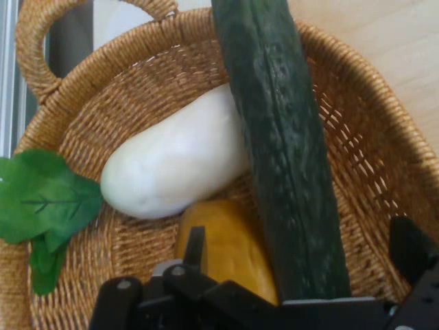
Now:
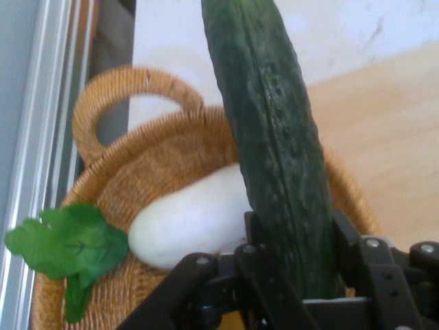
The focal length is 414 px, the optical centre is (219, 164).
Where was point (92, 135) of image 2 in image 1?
[42, 60]
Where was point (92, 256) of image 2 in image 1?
[60, 212]
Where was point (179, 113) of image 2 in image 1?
[148, 23]
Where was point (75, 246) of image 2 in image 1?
[36, 202]
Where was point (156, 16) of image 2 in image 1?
out of view
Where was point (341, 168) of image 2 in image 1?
[360, 63]
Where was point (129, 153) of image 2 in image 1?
[92, 84]
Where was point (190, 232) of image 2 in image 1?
[175, 170]
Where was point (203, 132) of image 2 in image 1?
[180, 49]
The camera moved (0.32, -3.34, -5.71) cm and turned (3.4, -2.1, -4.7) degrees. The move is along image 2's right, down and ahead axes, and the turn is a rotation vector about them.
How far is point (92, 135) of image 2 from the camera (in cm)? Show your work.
In image 1: (42, 60)
Lens distortion: small
Corrected for the turn = (42, 60) rotated by (-3.4, 2.1, 4.7) degrees = (70, 74)
Parallax in y = 74 - 135 = -61 px
Pixels from centre = 74 - 164 = -90 px
Depth = (focal length * move down - pixels from centre * move ahead) / parallax = (414 * (-3.34) - (-90) * (-5.71)) / (-61) = (-1382.76 - 513.9) / (-61) = -1896.66 / (-61) = 31.1 cm
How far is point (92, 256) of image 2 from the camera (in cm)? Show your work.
In image 1: (60, 212)
Lens distortion: small
Corrected for the turn = (60, 212) rotated by (-3.4, 2.1, 4.7) degrees = (72, 224)
Parallax in y = 224 - 256 = -32 px
Pixels from centre = 224 - 164 = 60 px
Depth = (focal length * move down - pixels from centre * move ahead) / parallax = (414 * (-3.34) - 60 * (-5.71)) / (-32) = (-1382.76 - (-342.6)) / (-32) = -1040.16 / (-32) = 32.5 cm
